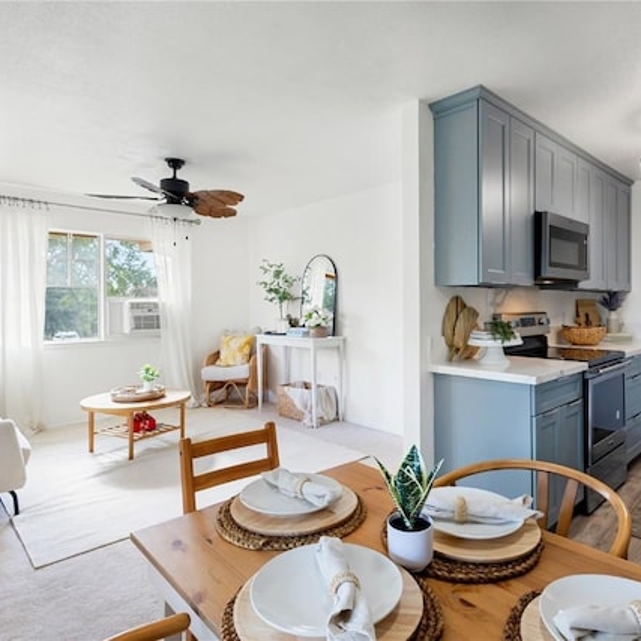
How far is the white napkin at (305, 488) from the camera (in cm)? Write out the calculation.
Edges: (266, 472), (334, 500)
Actual size ≈ 20.2 cm
Size in the image = √((334 − 266)² + (500 − 472)²) = 74 px
Focal length ≈ 450 px
Distance = focal length × actual size / size in the image = 450 × 20.2 / 74 = 122.8 cm
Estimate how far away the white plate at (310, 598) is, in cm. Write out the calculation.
Edges: (252, 609), (399, 568)
Actual size ≈ 28.1 cm
Size in the image = √((399 − 252)² + (609 − 568)²) = 153 px
Distance = focal length × actual size / size in the image = 450 × 28.1 / 153 = 82.6 cm
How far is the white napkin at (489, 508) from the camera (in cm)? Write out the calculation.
Edges: (424, 506), (541, 514)
Actual size ≈ 28.1 cm
Size in the image = √((541 − 424)² + (514 − 506)²) = 117 px
Distance = focal length × actual size / size in the image = 450 × 28.1 / 117 = 108.1 cm
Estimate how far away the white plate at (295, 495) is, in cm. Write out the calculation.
Edges: (243, 487), (336, 500)
Actual size ≈ 25.3 cm
Size in the image = √((336 − 243)² + (500 − 487)²) = 94 px
Distance = focal length × actual size / size in the image = 450 × 25.3 / 94 = 121.1 cm
